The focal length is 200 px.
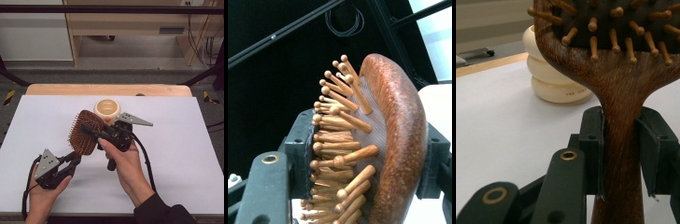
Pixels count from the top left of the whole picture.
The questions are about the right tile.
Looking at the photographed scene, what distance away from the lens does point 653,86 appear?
83mm

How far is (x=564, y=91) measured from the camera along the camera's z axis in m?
0.29

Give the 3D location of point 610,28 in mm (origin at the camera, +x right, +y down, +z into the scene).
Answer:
(17, -34, 81)

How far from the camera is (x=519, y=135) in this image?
264 mm

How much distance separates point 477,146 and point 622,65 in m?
0.22

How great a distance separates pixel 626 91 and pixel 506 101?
0.900 feet

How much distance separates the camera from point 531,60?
290 mm

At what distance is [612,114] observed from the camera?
8.4 centimetres

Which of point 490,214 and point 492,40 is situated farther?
point 492,40

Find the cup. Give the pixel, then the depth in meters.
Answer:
(552, 77), 0.281 meters

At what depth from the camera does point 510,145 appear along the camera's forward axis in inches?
9.91

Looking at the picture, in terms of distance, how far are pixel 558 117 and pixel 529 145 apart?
59 mm

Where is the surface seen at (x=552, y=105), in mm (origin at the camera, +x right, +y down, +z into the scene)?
(-22, -11, 314)

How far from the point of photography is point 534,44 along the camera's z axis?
10.57 inches

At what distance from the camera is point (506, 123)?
28.6 cm

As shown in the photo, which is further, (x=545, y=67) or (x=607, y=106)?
(x=545, y=67)

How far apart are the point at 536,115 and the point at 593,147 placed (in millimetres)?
229

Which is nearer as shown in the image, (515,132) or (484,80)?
(515,132)
